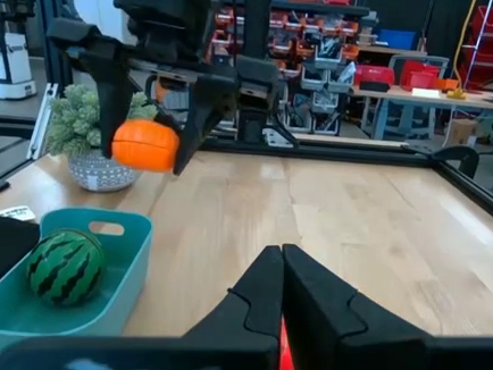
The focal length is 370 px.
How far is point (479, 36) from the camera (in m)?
3.35
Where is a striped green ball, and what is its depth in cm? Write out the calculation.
Location: (66, 267)
Edges: (67, 229), (67, 305)
Apparent size = 305 - 229 = 76 px
Actual size ≈ 6.0 cm
Depth = focal length · actual size / apparent size = 370 · 6.0 / 76 = 29.2 cm
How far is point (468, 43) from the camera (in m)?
3.42
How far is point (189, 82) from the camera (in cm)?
29.7
